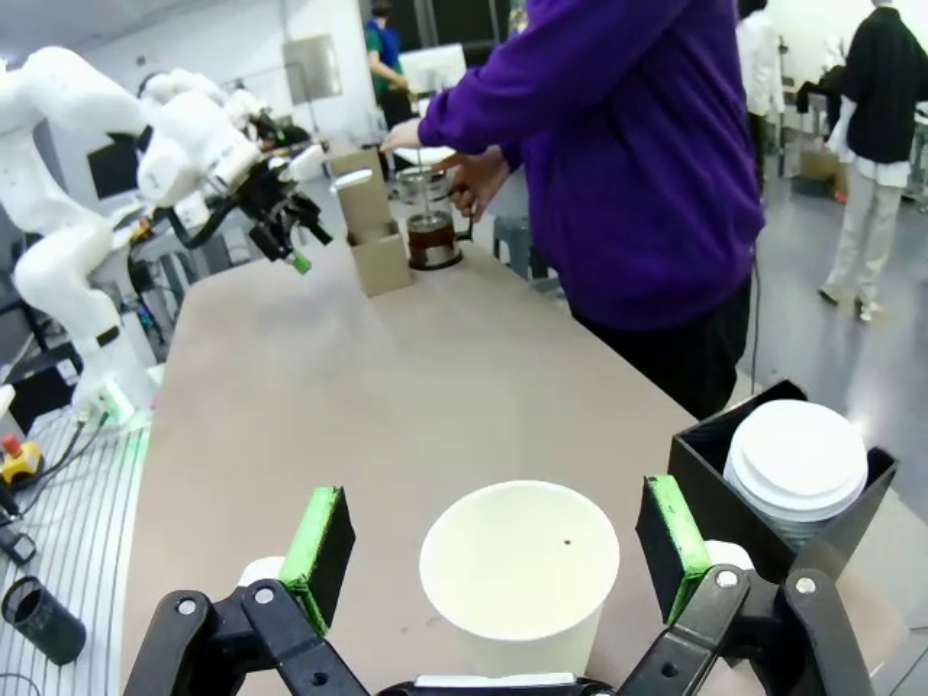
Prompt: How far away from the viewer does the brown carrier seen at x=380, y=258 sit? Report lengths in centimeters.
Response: 84.6

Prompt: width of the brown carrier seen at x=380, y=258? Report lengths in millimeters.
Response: 84

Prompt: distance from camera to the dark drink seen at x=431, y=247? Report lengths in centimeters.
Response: 90.7

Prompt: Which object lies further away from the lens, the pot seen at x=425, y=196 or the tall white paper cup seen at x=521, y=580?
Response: pot

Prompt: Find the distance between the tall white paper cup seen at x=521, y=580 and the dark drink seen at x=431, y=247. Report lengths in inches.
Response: 28.7

